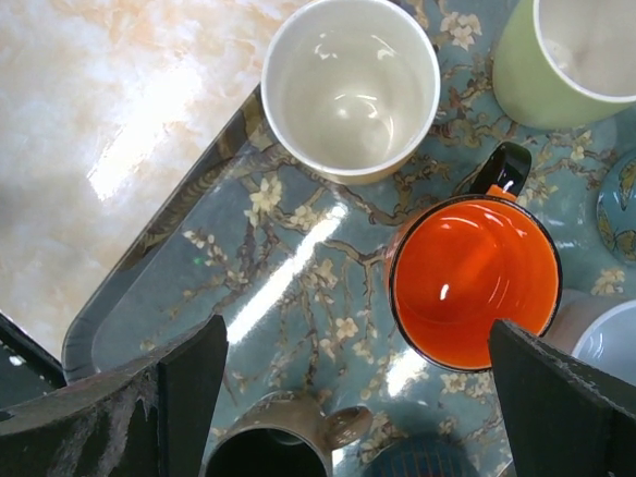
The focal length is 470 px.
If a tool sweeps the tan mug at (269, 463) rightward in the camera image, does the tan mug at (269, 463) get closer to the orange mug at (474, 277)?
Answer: Yes.
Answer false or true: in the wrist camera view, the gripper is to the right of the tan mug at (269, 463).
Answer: True.
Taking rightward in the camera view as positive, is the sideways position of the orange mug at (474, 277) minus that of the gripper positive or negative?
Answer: Positive.
